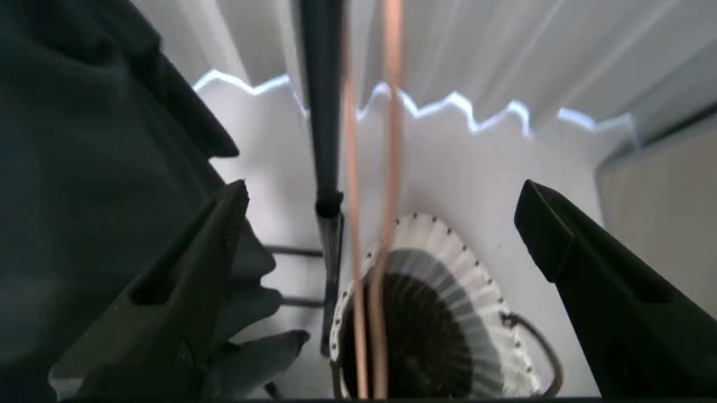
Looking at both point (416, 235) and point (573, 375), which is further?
point (573, 375)

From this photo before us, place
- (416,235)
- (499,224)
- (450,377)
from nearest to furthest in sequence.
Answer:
(416,235)
(450,377)
(499,224)

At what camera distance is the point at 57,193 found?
0.244 m

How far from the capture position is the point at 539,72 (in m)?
0.986

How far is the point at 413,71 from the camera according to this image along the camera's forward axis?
3.471 feet

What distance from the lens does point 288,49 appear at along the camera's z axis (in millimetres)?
1040

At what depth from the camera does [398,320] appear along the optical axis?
0.972 m

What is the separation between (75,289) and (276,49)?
948mm

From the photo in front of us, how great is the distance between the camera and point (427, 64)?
1020 mm

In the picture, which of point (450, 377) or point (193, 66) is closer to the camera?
point (450, 377)

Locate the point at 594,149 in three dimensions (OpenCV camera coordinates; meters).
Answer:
(0.809, -0.177, 1.210)

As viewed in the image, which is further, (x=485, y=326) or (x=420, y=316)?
(x=420, y=316)

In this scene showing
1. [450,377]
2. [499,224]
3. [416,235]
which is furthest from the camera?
[499,224]

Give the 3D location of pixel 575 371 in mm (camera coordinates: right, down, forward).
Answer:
(623, 480, 1008)

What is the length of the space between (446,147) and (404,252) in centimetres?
52.2

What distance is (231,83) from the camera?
1.188 m

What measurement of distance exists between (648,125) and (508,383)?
1.051 metres

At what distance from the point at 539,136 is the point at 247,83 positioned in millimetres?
983

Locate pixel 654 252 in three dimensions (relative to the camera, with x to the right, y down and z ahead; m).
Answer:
(0.825, 0.140, 0.979)

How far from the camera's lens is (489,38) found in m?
0.912

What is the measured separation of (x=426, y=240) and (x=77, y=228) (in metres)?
0.578

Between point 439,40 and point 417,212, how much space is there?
1.589 ft

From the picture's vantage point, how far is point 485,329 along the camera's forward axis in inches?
28.67
